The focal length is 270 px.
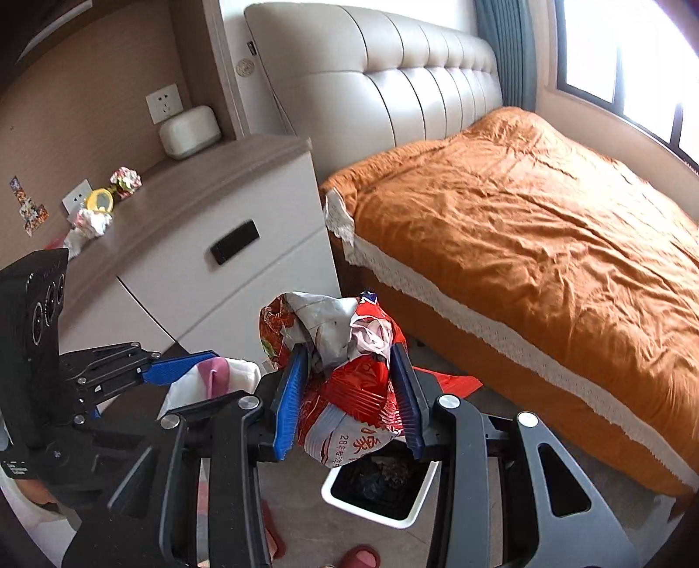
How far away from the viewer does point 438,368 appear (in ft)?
2.920

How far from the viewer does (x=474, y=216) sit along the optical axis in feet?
2.004

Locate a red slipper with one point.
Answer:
(361, 557)

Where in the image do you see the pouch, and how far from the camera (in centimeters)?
[210,380], 14.3 centimeters

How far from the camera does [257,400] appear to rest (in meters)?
0.076

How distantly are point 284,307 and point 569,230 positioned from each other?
77.8cm

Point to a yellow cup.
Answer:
(101, 201)

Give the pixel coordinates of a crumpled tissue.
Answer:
[90, 223]

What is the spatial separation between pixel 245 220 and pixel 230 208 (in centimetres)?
3.2

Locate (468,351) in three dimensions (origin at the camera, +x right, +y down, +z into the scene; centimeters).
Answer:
(32.0, 17.2, 65.5)

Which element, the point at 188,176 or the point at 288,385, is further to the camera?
the point at 188,176

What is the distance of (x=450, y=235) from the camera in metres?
0.570

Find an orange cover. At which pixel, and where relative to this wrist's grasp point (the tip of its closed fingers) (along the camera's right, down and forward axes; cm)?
(524,227), offset (44.9, -18.8, 44.0)

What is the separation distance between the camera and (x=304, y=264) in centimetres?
48.6

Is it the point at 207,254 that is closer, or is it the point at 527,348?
the point at 207,254

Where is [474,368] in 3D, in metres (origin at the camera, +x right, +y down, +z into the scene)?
(0.359, 0.232, 0.683)

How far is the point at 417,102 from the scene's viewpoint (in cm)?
75.5

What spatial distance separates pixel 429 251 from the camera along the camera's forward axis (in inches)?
22.66

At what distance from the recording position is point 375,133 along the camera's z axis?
69.2 centimetres

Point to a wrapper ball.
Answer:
[126, 179]

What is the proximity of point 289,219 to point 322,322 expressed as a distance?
1.099 feet

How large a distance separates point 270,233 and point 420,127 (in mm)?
736

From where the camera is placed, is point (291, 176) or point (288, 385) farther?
point (291, 176)
